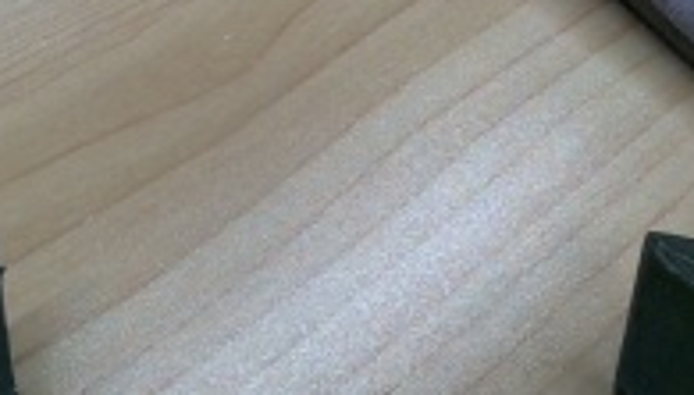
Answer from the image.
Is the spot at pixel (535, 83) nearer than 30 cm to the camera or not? yes
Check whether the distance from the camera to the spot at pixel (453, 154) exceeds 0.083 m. yes
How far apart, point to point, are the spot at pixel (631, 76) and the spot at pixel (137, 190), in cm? 8.2 cm
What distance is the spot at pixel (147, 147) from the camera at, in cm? 11.7 cm
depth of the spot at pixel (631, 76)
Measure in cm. 13.4 cm
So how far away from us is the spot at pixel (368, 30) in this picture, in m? 0.134 m
